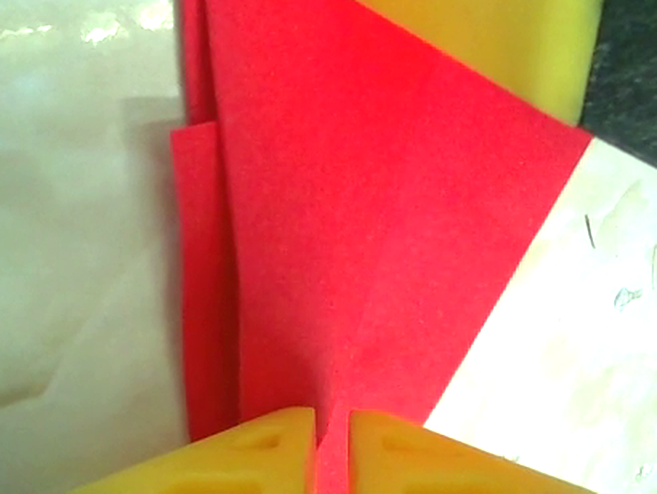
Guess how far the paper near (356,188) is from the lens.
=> 9.2 centimeters
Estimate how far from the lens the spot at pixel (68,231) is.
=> 7.3 centimeters
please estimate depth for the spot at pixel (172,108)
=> 7.6 centimeters
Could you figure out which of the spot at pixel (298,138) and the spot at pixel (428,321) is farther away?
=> the spot at pixel (428,321)
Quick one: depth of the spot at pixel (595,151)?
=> 13.5 centimeters
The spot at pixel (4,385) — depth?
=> 7.4 centimeters
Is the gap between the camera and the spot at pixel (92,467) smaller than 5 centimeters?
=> no
